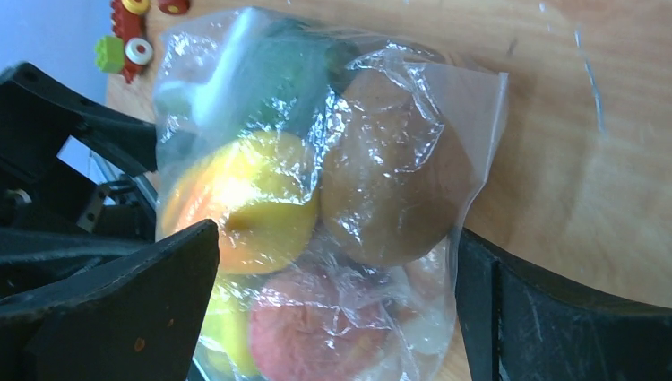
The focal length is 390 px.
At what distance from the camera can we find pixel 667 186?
11.8 cm

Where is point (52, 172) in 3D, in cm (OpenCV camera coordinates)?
(-19.0, -1.2, 26.1)

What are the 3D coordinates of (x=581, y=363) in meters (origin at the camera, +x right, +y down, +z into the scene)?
(0.040, 0.028, 0.061)

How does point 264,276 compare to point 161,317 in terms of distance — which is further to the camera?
point 264,276

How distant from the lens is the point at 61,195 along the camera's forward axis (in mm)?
267

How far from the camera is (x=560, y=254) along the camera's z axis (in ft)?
0.465

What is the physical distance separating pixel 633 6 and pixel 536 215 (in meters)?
0.078

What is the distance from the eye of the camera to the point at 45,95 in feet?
0.809

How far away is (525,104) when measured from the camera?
149 mm

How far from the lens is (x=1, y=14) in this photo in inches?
21.34

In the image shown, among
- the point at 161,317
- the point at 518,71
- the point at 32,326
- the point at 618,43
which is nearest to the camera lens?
the point at 32,326

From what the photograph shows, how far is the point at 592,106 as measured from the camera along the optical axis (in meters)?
0.133

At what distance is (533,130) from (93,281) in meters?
0.152

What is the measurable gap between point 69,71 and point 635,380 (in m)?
0.762

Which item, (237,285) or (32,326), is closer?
(32,326)

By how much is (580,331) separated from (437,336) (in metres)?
0.114

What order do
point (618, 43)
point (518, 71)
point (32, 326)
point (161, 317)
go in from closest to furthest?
point (32, 326) < point (161, 317) < point (618, 43) < point (518, 71)

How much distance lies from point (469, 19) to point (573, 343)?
0.145 meters

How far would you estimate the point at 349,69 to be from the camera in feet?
0.447

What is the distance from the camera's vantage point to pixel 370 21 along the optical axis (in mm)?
208

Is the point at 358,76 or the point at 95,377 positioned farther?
the point at 358,76

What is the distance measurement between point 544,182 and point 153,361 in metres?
0.143

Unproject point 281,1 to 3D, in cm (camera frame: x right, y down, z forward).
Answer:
(-3.8, -13.3, 26.7)
